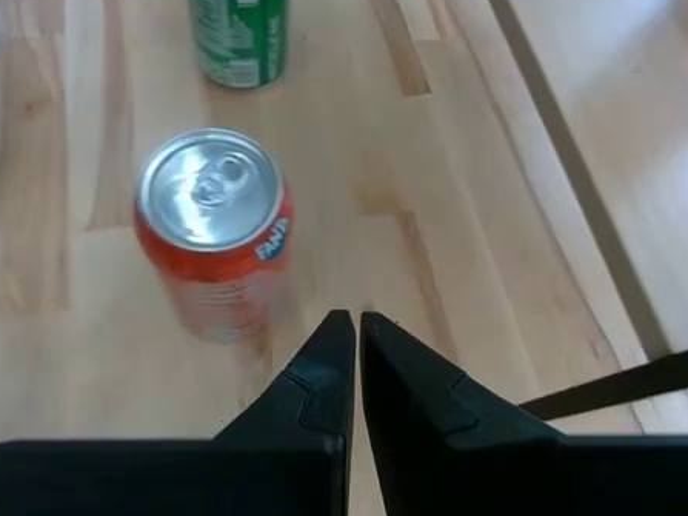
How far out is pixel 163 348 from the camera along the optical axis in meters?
0.281

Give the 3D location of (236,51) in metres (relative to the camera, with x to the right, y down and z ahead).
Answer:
(-0.069, -0.132, 0.316)

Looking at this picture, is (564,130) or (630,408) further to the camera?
(630,408)

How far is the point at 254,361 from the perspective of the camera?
0.938ft

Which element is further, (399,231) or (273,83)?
(273,83)

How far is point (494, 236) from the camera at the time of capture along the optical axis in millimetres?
342

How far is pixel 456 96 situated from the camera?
0.386 metres

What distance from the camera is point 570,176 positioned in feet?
0.645

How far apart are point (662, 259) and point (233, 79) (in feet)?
0.906

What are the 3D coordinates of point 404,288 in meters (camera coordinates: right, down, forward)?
(0.037, 0.019, 0.318)

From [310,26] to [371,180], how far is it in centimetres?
14.6

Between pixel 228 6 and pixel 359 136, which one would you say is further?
pixel 359 136

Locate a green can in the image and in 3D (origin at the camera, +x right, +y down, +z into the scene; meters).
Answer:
(239, 23), at (-0.063, -0.140, 0.295)

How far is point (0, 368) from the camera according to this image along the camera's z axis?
263 mm

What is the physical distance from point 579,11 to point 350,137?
168 mm

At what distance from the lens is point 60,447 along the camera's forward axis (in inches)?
1.37

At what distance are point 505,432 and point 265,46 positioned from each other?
0.312 m

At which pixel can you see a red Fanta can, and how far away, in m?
(214, 224), 0.185 m

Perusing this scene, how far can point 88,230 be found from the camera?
30.0 cm
